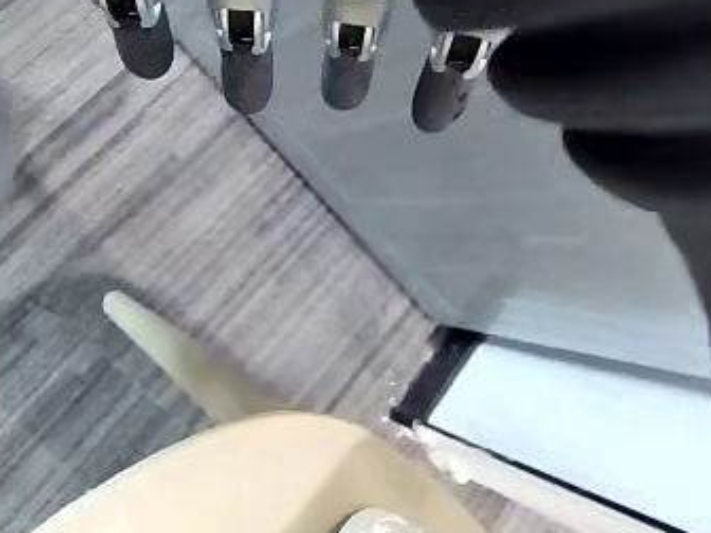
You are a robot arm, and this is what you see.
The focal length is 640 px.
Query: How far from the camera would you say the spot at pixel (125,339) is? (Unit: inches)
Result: 26.3 inches
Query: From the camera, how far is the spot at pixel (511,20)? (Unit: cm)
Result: 6.1 centimetres
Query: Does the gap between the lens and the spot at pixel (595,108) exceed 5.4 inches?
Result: Nope
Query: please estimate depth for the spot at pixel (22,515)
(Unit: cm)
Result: 63.9 centimetres
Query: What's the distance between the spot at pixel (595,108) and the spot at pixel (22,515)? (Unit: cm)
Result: 71.1 centimetres
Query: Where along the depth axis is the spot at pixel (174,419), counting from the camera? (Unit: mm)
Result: 691 millimetres
